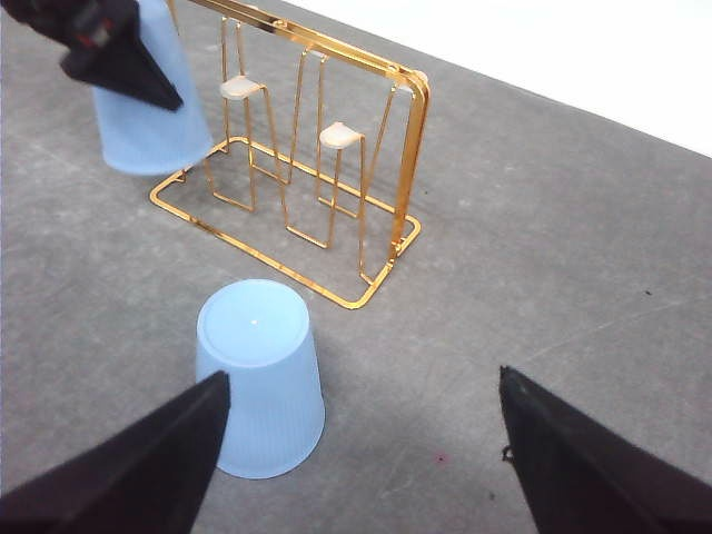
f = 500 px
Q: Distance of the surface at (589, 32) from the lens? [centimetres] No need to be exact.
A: 61
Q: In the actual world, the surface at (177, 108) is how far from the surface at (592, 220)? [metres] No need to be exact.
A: 0.41
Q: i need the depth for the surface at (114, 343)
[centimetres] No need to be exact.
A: 36
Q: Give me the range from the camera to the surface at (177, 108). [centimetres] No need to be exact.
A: 38
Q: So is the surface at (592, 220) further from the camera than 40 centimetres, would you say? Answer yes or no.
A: Yes.
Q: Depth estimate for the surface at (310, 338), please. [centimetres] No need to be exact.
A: 27
